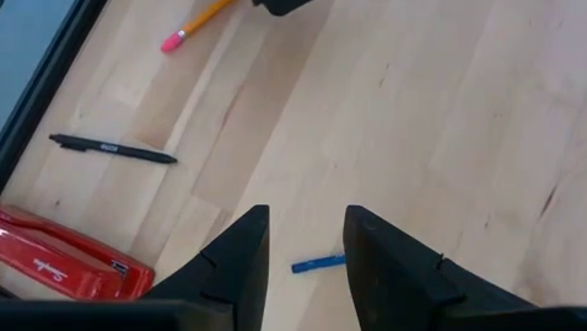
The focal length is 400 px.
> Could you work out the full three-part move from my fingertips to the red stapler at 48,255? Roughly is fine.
200mm left / 136mm down / 187mm forward
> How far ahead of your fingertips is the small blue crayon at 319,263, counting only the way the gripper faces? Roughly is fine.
196mm
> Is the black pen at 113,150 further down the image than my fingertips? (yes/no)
No
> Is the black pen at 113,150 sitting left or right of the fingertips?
Left
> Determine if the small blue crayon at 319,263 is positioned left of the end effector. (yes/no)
No
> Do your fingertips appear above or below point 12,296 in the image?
Above
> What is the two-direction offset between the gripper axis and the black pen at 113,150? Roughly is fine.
172mm left / 76mm down
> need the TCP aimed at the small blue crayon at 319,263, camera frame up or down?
Down
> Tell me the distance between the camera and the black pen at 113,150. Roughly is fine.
402mm
